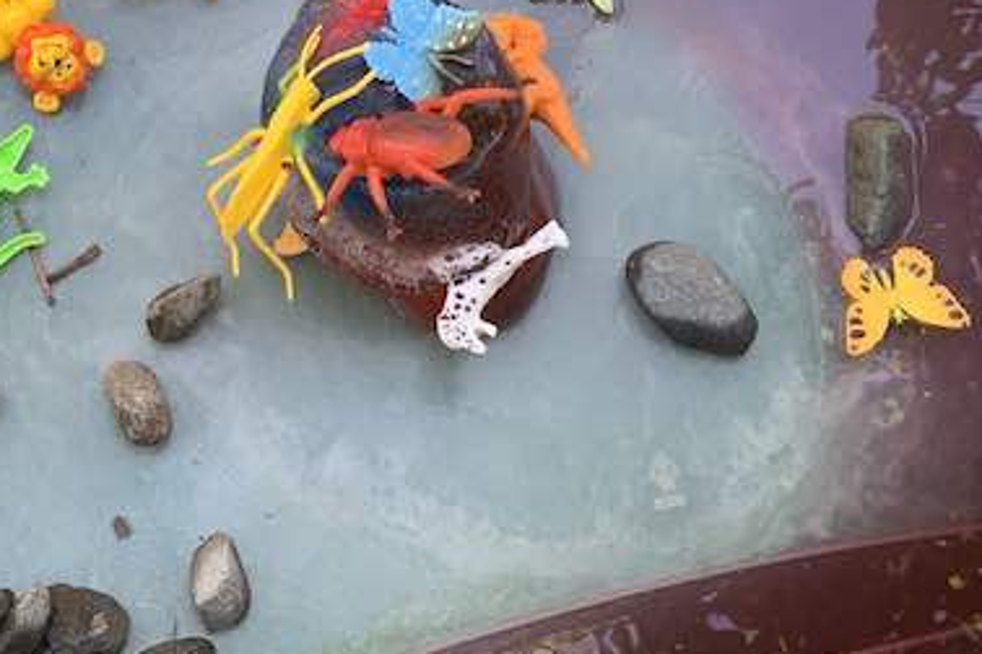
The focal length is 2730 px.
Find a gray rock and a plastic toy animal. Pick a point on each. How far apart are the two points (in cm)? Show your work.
Gray rock: at (879, 177), depth ≈ 95.0 cm
Plastic toy animal: at (276, 154), depth ≈ 88.6 cm
Difference across the image ≈ 20.3 cm
Depth difference = 95.0 - 88.6 = 6.4 cm
Total distance = sqrt(difference across the image^2 + depth difference^2) = sqrt(20.3^2 + 6.4^2) = 21.3 cm
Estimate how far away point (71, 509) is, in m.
0.915
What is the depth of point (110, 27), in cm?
96.3
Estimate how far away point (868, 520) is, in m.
0.929
